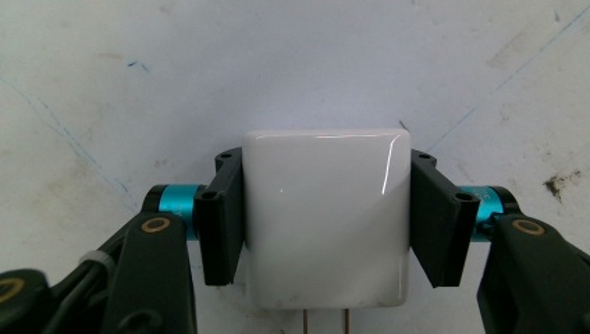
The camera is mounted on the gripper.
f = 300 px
Query: I need to know: is point column 479, row 22 nearer the camera than point column 281, row 213 is?
Result: No
Query: how far behind point column 445, row 260, depth-wise, is point column 220, row 305 in inches? Roughly is fine.
Result: 2 in
Query: Estimate depth: the glossy white charger block located at column 323, row 230. Use inches. Roughly is fine.
Result: 3 in
